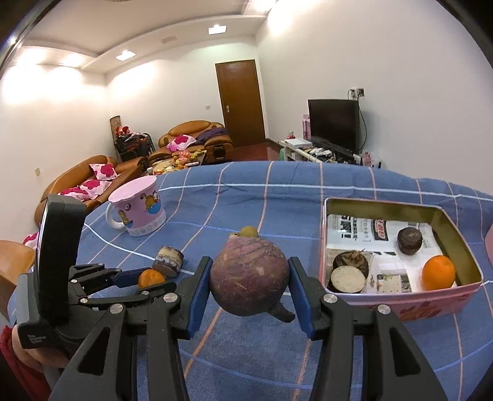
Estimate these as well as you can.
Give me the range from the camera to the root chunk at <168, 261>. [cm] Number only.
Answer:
20.1
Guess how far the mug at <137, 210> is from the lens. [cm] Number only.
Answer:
27.9
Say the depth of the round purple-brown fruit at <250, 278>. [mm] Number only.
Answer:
88
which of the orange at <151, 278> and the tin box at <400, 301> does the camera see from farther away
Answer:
orange
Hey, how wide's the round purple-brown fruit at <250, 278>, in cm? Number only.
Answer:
4.2
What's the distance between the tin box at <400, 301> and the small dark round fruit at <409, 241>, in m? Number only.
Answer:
0.111
